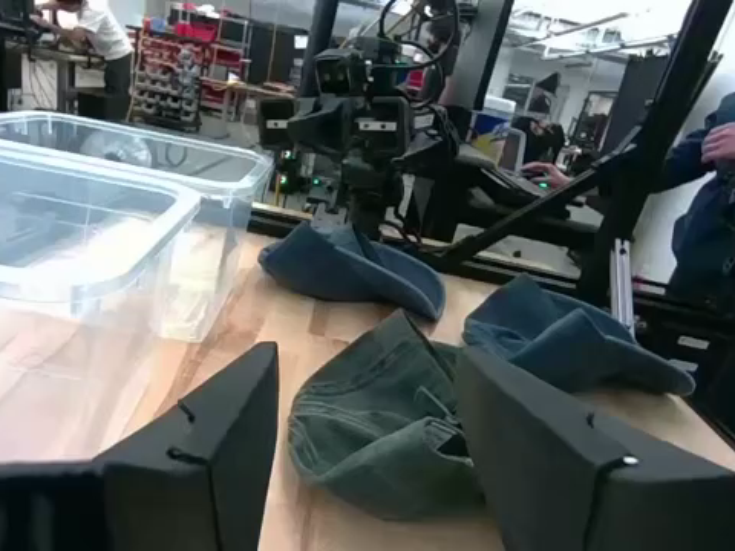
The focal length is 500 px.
How far in the gripper's pointing direction does the denim hat seen at x=333, y=267 lie beyond the fingertips? (Unit: cm)
40.1 centimetres in the pointing direction.

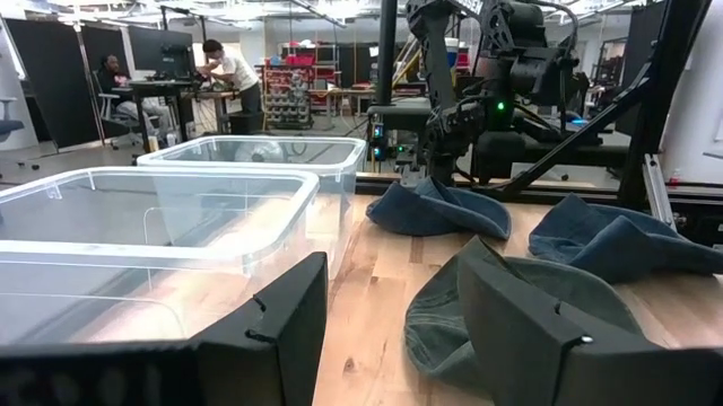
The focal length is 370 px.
How far in the gripper's pointing direction does the denim hat seen at x=608, y=240 lie beyond the fingertips? (Unit: cm)
23.9 centimetres in the pointing direction.

